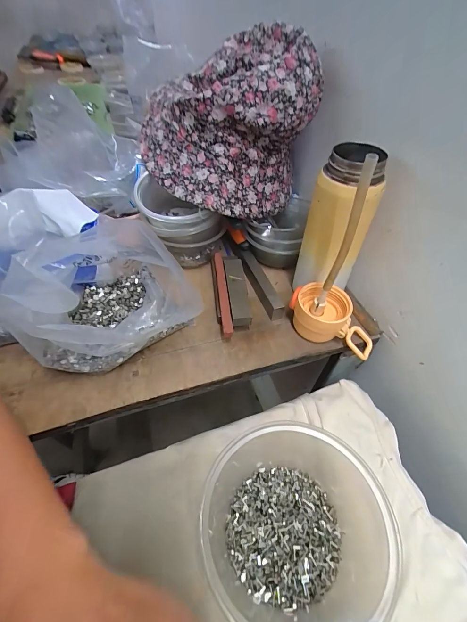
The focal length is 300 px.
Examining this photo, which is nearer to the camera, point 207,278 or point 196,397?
point 207,278

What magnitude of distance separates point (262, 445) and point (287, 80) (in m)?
0.380

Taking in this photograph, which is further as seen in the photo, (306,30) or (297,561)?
(306,30)

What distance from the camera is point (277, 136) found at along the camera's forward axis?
361mm

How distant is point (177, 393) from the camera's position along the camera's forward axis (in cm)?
33.3

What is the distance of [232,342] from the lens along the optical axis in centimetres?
37.7

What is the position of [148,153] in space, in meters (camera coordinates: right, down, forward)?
(-0.115, -0.213, 0.409)

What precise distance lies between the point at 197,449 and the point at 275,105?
1.248 feet

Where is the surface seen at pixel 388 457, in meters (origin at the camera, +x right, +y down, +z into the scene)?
(0.168, 0.159, 0.328)

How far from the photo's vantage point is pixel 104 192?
375 mm

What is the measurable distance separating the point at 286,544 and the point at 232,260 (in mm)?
326

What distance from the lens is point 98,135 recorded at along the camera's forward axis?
0.420 meters

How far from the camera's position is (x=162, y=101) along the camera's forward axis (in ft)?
1.337

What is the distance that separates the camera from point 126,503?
11.31 inches

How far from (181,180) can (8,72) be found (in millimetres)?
1394

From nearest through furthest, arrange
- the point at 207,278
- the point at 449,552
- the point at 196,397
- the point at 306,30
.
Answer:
the point at 449,552
the point at 306,30
the point at 207,278
the point at 196,397

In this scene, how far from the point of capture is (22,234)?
0.357 metres

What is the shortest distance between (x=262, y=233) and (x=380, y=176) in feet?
0.563

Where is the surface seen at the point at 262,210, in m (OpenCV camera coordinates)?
(0.040, -0.139, 0.417)

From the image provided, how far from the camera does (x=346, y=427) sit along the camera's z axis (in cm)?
33.6

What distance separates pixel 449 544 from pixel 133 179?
526mm

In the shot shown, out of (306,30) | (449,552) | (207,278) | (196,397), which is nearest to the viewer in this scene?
(449,552)
